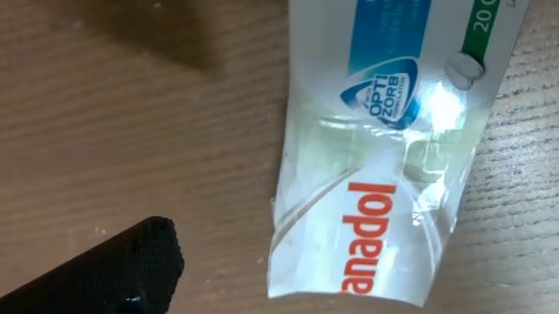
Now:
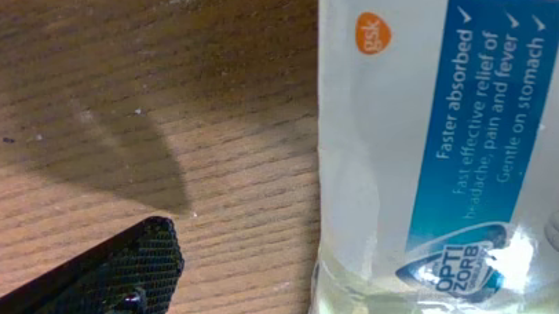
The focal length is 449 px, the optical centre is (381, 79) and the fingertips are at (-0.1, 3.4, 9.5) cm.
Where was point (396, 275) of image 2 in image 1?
[340, 98]
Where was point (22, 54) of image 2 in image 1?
out of view
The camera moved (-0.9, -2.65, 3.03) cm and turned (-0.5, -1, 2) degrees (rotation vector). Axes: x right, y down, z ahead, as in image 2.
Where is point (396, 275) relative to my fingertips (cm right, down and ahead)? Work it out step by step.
In image 1: (340, 98)
Lens distortion: small
Without the rotation = (340, 98) rotated by (0.5, 1, -2) degrees = (349, 95)
Parallax in y = 95 − 275 = -180 px
Pixels from centre = 95 − 79 = 16 px
Depth = (focal length × move down − pixels from centre × move ahead) ÷ parallax = (449 × (-2.65) − 16 × 3.03) ÷ (-180) = (-1189.85 − 48.48) ÷ (-180) = -1238.33 ÷ (-180) = 6.9 cm
Right of the camera = (x − centre x) × depth ÷ focal length = (396 − 381) × 6.9 ÷ 449 = 0.2 cm
Down from the camera = (y − centre y) × depth ÷ focal length = (275 − 79) × 6.9 ÷ 449 = 3.0 cm
Offset = (right, down, depth) − fingertips = (0.2, 3.0, 6.9) − (-0.1, 3.4, 9.5) = (0.3, -0.4, -2.6) cm
Between the fingers? maybe
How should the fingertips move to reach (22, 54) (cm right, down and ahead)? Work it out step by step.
In image 1: out of view, so can't triangulate
Depth ≈ 8.9 cm
Right of the camera = (x − centre x) × depth ÷ focal length = (22 − 381) × 8.9 ÷ 449 = -7.1 cm
Down from the camera = (y − centre y) × depth ÷ focal length = (54 − 79) × 8.9 ÷ 449 = -0.5 cm
Offset = (right, down, depth) − fingertips = (-7.1, -0.5, 8.9) − (-0.1, 3.4, 9.5) = (-7.0, -3.9, -0.6) cm
Between the fingers? no
